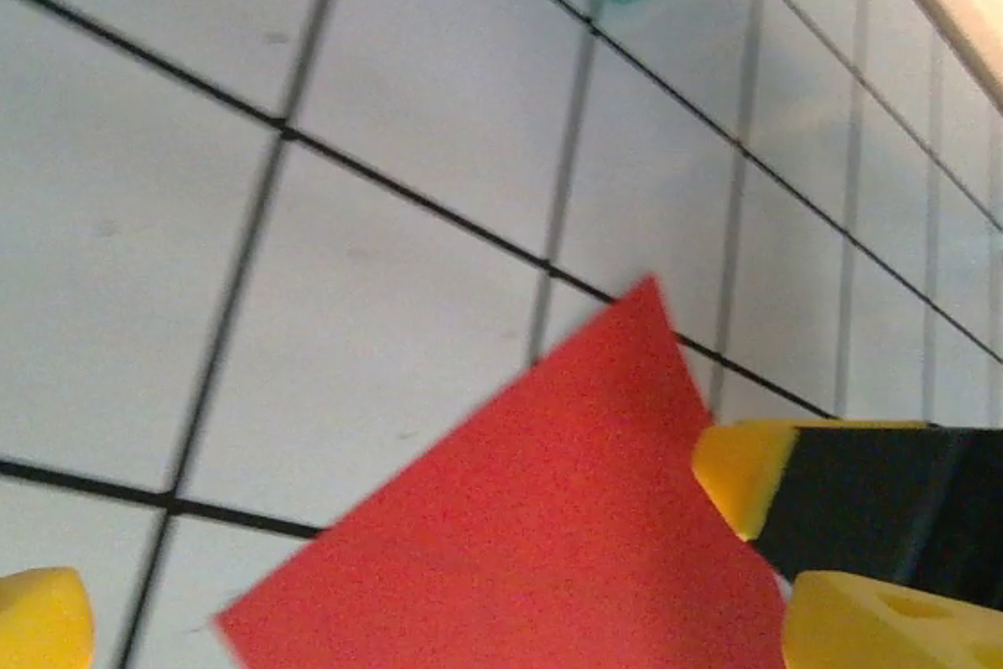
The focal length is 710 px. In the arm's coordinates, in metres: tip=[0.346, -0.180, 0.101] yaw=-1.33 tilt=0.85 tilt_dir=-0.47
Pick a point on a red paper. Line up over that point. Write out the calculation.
Red paper: at (542, 603)
Where the gripper would land: (201, 538)
Offset right in the picture ≈ 0.110 m
Offset up in the picture ≈ -0.027 m
Picture right, in the arm's axes = (cos(yaw), sin(yaw)) = (cos(-1.33), sin(-1.33)) = (0.238, -0.971)
Picture up, in the arm's axes = (-sin(yaw), cos(yaw)) = (0.971, 0.238)
Move = offset right × picture right + offset up × picture up = 0.110 × (0.238, -0.971) + (-0.027) × (0.971, 0.238) = (0.000, -0.113) m
New position = tip + move = (0.346, -0.180) + (0.000, -0.113) = (0.346, -0.293) m
Length of the move = √(0.000² + (-0.113)²) = 0.113 m
Lined up to begin with (within 0.02 m)? 0.113 ≥ 0.02, so no
